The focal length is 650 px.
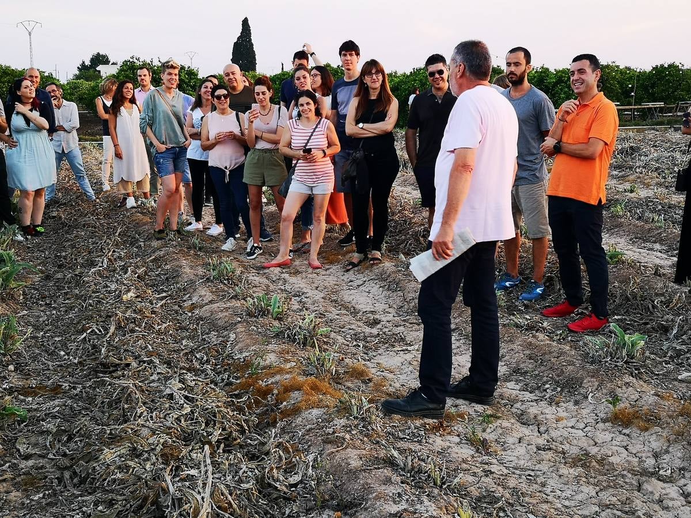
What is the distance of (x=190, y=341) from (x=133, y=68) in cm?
2320

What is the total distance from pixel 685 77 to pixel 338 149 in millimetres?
24470

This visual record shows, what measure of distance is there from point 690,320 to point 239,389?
11.5ft

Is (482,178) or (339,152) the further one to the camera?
(339,152)

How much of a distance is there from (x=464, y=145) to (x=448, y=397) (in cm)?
169

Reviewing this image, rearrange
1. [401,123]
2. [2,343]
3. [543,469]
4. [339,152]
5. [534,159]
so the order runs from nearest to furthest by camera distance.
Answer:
[543,469]
[2,343]
[534,159]
[339,152]
[401,123]

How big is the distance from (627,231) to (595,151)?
4.40 meters

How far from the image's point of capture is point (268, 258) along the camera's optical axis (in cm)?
760

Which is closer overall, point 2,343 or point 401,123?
point 2,343

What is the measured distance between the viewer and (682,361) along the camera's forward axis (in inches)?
180

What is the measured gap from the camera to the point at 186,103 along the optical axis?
28.7 feet

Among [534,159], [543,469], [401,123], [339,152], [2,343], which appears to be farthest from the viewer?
[401,123]

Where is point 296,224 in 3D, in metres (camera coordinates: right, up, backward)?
(-0.69, 0.49, -9.06)

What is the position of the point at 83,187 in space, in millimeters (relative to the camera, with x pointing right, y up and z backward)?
(-4250, 1162, -10516)

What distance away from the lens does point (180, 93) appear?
8.27 metres

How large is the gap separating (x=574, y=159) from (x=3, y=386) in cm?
444

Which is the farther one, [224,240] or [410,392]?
[224,240]

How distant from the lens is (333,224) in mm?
8352

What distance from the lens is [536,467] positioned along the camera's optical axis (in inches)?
136

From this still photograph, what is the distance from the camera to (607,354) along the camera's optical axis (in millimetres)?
4516

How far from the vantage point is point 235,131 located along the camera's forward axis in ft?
24.6

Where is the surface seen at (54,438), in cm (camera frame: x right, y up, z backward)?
(-168, -104, -374)

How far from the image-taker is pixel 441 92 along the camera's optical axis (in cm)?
625
